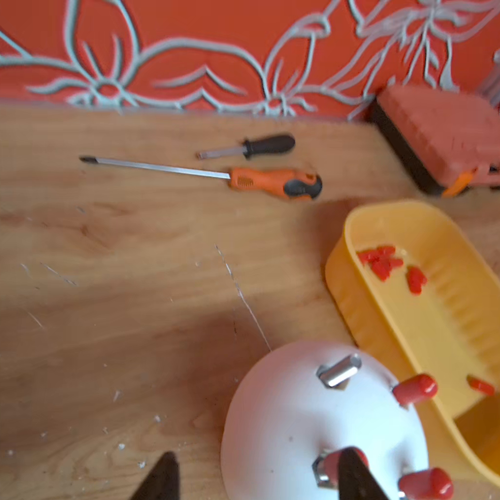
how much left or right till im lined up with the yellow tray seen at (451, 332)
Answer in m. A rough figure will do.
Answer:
Right by 0.22 m.
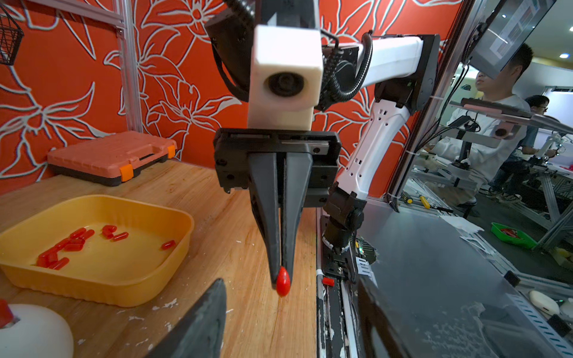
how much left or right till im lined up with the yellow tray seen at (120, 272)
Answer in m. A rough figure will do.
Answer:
Left by 0.29 m.
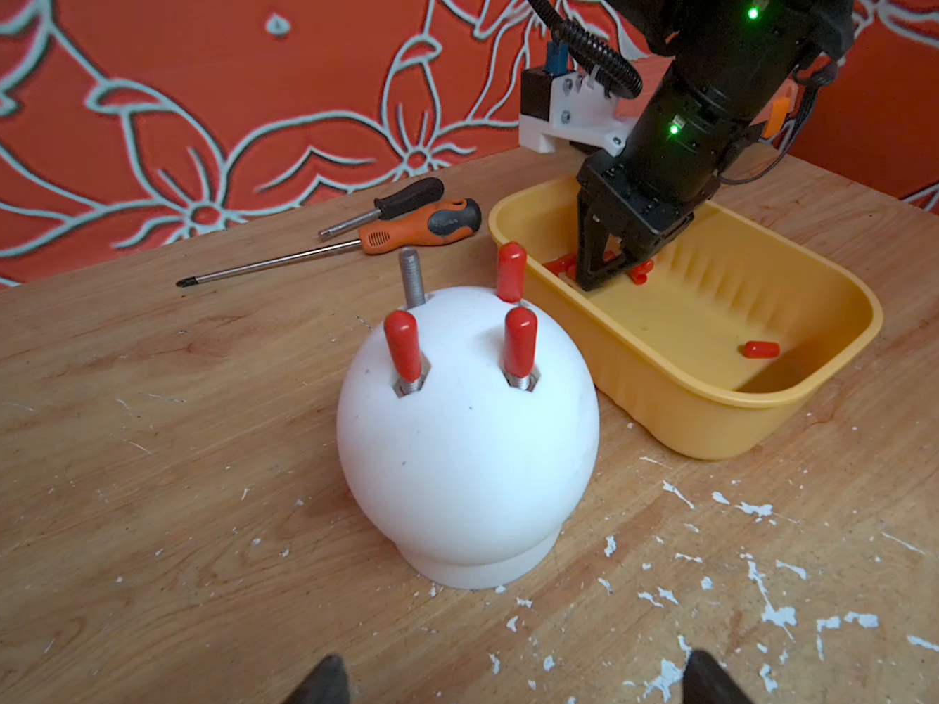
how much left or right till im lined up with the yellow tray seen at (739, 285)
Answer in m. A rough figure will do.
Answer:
Right by 0.18 m.
